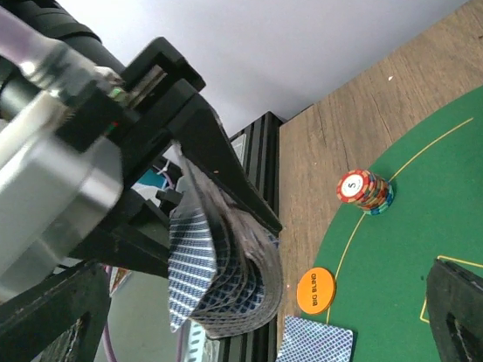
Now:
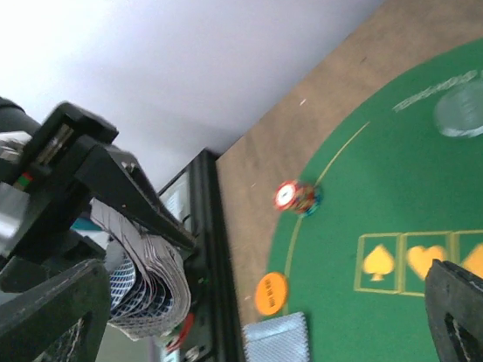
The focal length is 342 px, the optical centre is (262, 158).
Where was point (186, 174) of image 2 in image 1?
[245, 135]
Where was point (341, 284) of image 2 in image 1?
[401, 306]
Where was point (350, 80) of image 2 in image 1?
[458, 61]
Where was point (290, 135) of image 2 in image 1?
[368, 114]
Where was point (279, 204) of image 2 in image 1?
[343, 194]
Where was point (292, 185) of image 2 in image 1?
[362, 176]
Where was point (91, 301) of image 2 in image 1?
on the gripper
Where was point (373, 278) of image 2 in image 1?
hidden
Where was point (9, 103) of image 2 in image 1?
moved
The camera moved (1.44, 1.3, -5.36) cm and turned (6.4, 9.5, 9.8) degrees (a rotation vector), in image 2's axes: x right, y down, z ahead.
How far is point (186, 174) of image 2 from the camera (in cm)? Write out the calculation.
Same point in image 1: (245, 135)
Lens distortion: small
With the camera's turn undone = (245, 135) rotated by (-6.4, -9.5, -9.8) degrees = (187, 181)
Parallax in y = 181 − 174 = 7 px, too small to triangulate
Estimated depth ≈ 72.6 cm
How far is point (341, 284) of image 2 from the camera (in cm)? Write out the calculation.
Same point in image 1: (401, 306)
Lens distortion: small
With the camera's turn undone = (401, 306) rotated by (-6.4, -9.5, -9.8) degrees = (370, 322)
Parallax in y = 322 − 284 = 38 px
Pixels from centre = 322 − 158 = 164 px
Depth = (focal length × move down − pixels from centre × move ahead) / parallax = (342 × 1.3 − 164 × (-5.36)) / 38 = (444.6 − (-879.04)) / 38 = 1323.64 / 38 = 34.8 cm
